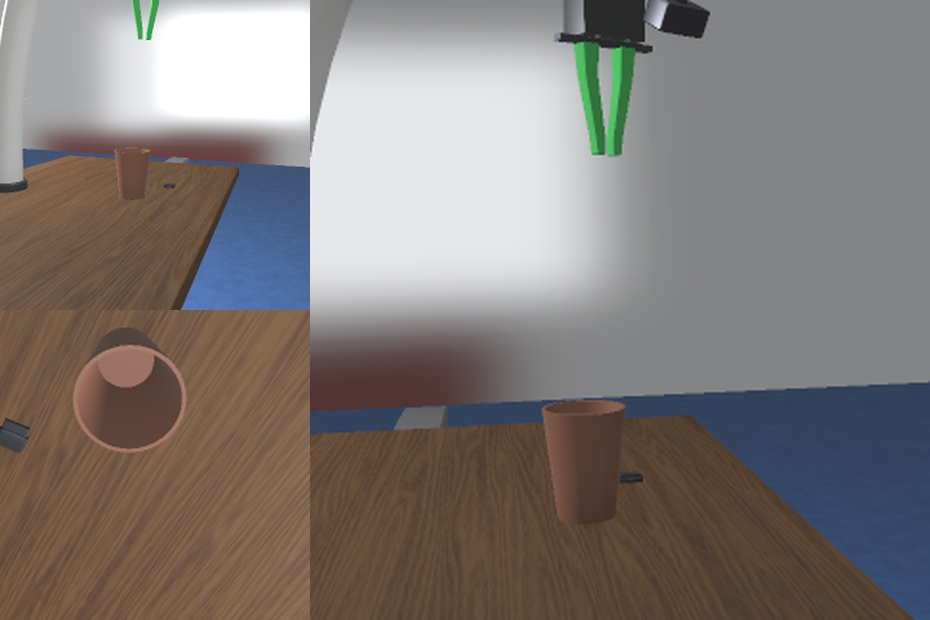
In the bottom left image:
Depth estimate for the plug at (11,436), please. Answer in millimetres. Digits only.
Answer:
460
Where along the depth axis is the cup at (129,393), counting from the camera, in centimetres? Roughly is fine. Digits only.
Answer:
44
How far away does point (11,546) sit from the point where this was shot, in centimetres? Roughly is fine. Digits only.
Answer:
53
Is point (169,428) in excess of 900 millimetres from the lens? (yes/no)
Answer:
no
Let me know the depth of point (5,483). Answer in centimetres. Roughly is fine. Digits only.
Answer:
49
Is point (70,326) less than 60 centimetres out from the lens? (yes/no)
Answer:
yes
